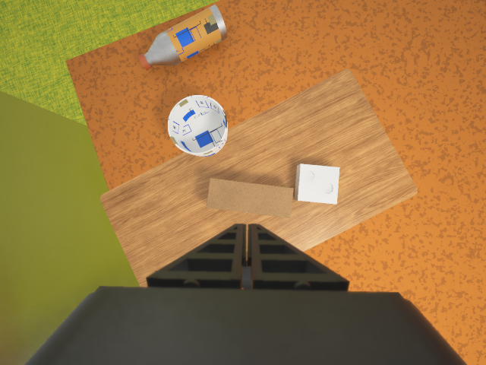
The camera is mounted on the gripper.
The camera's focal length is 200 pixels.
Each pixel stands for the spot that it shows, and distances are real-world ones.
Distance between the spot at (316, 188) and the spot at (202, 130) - 11.3 inches
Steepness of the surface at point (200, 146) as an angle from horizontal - 0°
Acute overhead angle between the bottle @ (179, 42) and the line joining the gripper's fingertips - 28°
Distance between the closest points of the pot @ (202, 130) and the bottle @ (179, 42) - 4.3 inches
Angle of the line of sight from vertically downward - 3°
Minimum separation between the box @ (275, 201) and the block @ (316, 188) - 0.5 inches
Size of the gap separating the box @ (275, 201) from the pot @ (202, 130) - 2.0 inches
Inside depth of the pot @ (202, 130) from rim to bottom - 2.4 inches
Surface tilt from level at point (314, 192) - 0°
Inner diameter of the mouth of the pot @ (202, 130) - 4.6 inches
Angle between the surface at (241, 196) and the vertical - 90°
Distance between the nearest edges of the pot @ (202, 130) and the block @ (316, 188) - 6.7 inches
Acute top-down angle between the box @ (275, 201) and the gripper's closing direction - 6°
